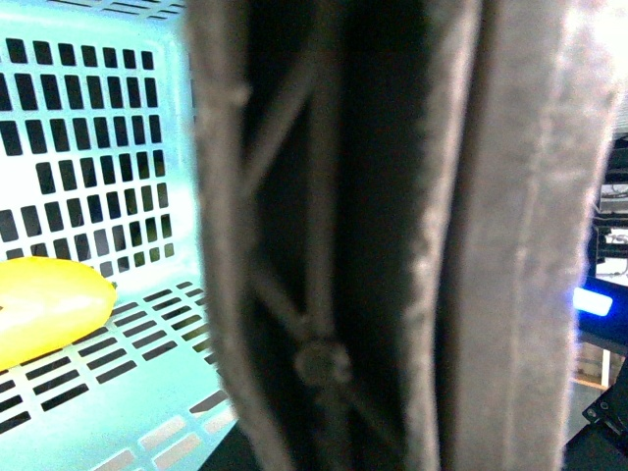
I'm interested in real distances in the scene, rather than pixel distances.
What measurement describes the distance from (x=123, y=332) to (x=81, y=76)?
0.180 m

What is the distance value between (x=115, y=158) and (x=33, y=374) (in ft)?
0.511

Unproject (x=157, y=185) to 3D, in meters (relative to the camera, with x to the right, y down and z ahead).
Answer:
(-0.129, -0.046, 0.324)

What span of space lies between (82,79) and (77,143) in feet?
0.139

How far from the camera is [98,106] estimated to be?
27.2 centimetres

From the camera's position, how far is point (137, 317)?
0.304 metres

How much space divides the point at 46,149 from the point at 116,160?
0.045m

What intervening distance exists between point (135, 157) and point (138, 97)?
0.045 m

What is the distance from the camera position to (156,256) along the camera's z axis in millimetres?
338

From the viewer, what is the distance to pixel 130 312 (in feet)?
1.009

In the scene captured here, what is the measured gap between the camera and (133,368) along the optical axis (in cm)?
25.8

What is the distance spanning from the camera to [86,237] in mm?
290

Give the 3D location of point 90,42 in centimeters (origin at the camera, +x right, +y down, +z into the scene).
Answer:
(-14.9, -13.3, 25.9)

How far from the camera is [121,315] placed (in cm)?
30.3

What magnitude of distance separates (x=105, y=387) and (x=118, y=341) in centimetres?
4.2

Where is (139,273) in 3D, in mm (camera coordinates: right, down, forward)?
(-146, 27, 328)

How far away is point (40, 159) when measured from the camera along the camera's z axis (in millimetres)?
255

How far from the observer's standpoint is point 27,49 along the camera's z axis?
0.236 m
